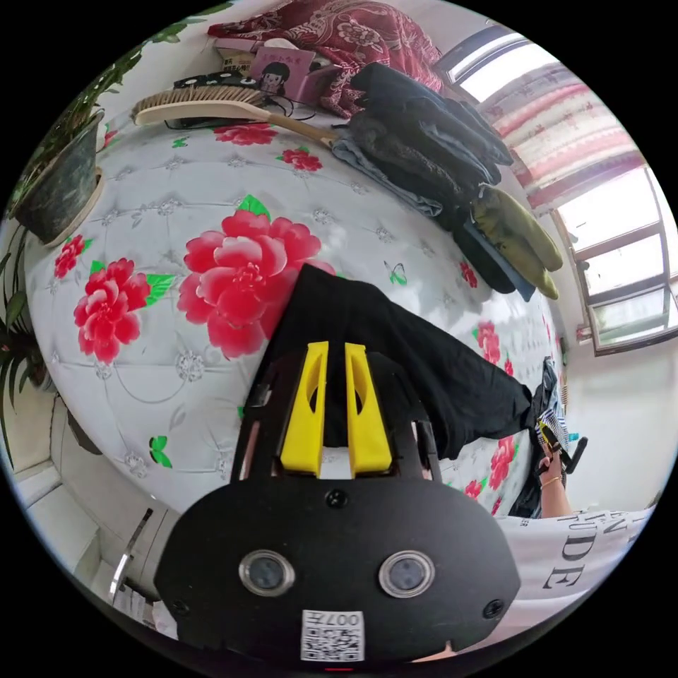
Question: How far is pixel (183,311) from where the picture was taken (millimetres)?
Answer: ~199 millimeters.

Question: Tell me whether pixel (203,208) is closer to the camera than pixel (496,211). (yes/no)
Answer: Yes.

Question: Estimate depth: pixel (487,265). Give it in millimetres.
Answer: ~485 millimeters.

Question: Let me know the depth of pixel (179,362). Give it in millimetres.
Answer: ~189 millimeters.

